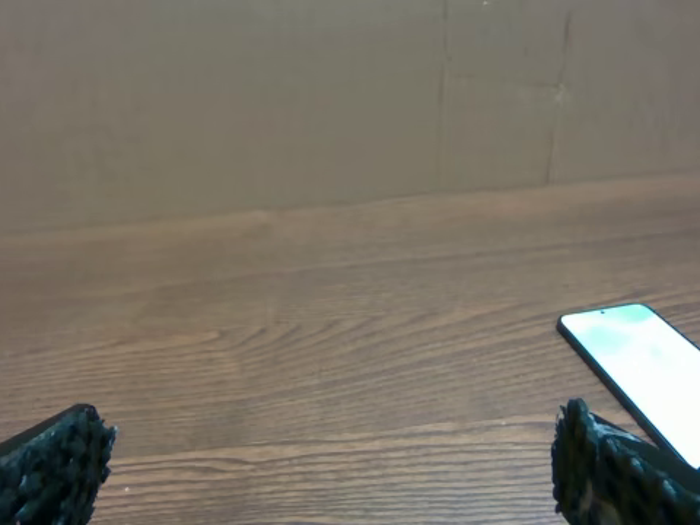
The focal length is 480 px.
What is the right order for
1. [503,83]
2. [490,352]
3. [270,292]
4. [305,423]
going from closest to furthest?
[305,423]
[490,352]
[270,292]
[503,83]

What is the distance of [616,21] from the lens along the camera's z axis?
0.55m

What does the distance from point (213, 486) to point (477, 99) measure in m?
0.51

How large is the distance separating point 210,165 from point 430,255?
0.30 meters

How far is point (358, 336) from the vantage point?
15.20 inches

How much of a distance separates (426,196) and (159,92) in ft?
1.15

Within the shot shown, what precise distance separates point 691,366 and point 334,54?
45.5cm

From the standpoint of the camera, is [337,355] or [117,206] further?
[117,206]

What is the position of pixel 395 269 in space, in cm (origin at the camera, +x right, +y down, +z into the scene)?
(4.5, 0.7, 47.1)

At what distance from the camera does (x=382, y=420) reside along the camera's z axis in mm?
309

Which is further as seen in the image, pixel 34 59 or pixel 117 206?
pixel 117 206

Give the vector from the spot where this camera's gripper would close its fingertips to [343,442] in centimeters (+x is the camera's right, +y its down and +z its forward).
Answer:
(-0.1, 7.9, 20.1)

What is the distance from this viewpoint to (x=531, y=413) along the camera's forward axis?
307 mm

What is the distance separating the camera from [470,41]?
21.67 inches

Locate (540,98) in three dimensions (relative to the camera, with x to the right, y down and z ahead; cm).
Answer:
(23.3, -20.2, 58.7)

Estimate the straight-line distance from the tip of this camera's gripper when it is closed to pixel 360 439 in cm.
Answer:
21.7

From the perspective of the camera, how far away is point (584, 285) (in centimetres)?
42.9

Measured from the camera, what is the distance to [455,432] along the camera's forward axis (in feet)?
0.98

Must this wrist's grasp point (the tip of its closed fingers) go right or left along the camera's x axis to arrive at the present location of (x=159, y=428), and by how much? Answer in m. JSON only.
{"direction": "left", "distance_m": 0.125}

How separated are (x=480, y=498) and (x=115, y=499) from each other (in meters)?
0.21

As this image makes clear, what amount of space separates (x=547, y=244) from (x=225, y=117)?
394 millimetres

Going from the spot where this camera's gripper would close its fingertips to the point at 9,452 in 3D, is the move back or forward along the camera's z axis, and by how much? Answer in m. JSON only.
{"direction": "back", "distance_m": 0.026}

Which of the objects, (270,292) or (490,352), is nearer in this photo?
(490,352)

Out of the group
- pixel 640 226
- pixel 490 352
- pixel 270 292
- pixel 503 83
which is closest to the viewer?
pixel 490 352

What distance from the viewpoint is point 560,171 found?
0.63 m

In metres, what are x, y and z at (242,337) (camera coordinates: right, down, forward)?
(-0.090, 0.063, 0.393)

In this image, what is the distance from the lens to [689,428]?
0.924 feet
